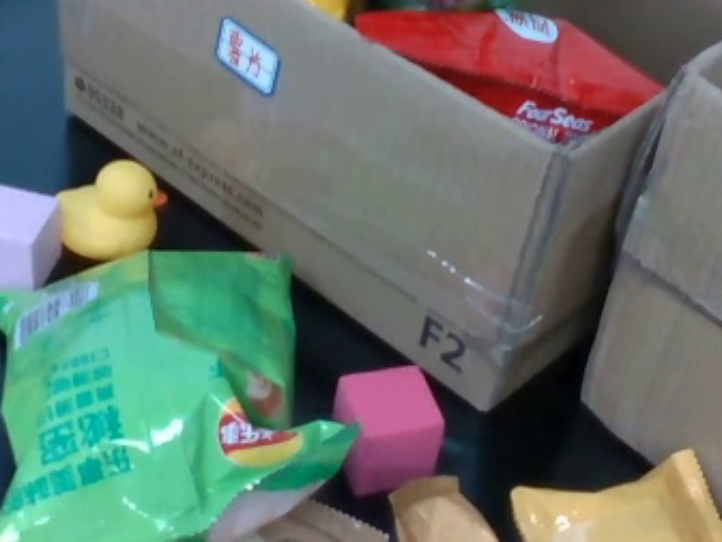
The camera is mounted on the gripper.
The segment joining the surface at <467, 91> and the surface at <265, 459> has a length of 20.4cm.
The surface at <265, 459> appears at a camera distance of 45.6cm.
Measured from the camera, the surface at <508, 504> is 56.4cm away.
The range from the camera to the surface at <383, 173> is 55.9cm.
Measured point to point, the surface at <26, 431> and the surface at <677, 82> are 27.4cm apart.
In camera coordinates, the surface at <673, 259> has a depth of 52.1cm.
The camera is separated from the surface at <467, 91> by 57.4cm.
